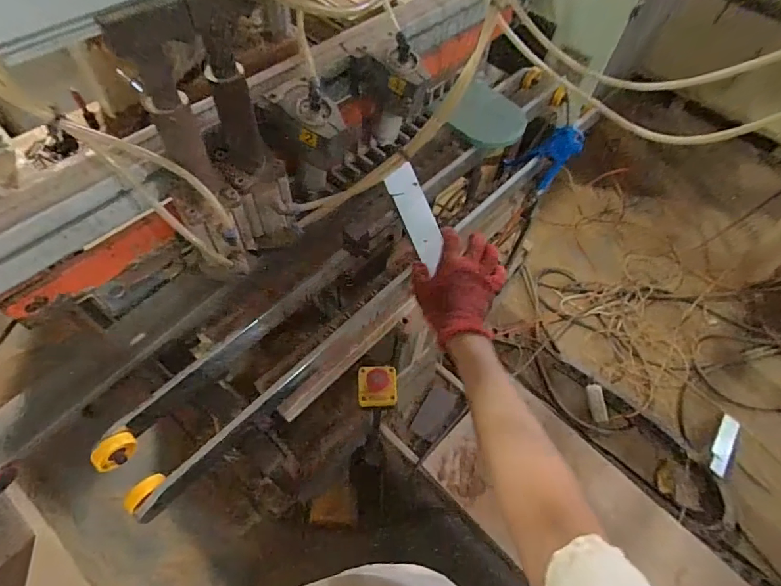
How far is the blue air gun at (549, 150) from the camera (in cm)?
87.2
